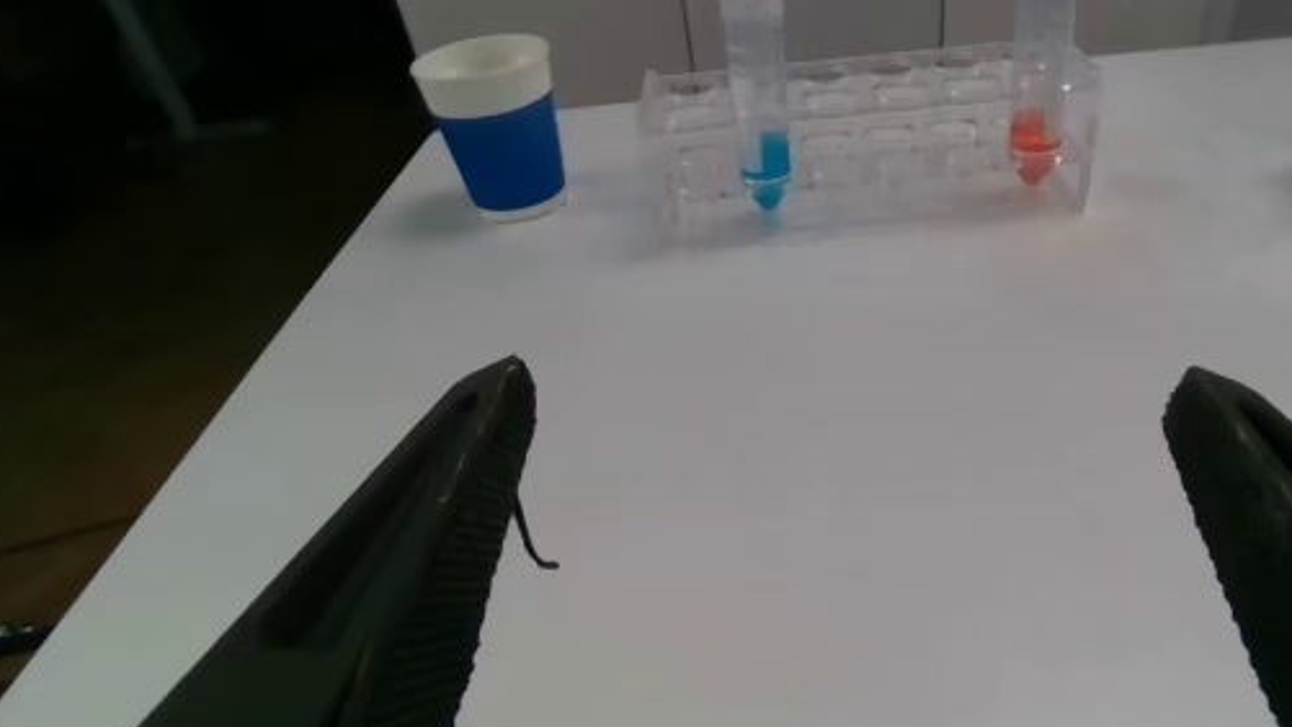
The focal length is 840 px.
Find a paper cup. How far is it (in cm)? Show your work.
Position in the image: (468, 104)
Endpoints: (477, 40), (499, 219)
Size in pixels = √((499 - 477)² + (219 - 40)²) = 180 px
Physical size ≈ 10.5 cm
Depth = focal length × physical size / size in pixels = 840 × 10.5 / 180 = 49.0 cm
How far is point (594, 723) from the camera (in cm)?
24.9
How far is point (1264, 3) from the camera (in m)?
1.195
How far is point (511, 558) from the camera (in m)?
0.302
